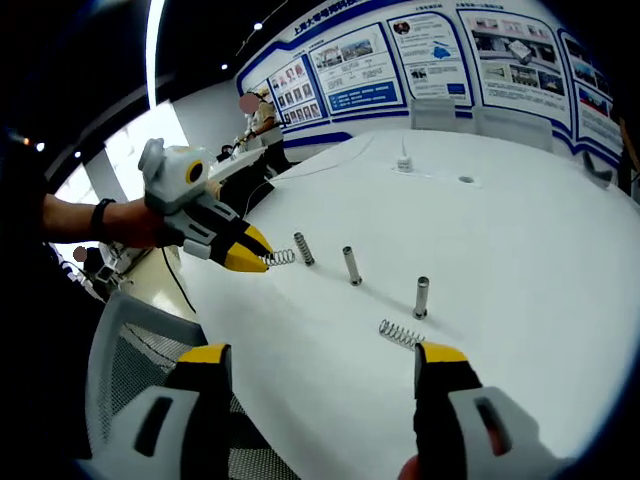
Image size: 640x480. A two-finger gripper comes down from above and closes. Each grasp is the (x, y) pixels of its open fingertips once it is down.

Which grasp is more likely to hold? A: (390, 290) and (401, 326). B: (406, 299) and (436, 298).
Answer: B

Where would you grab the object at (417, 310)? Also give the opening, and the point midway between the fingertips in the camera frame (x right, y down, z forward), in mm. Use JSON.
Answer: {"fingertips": [[413, 281], [431, 320]], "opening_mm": 54, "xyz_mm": [101, 54, 196]}

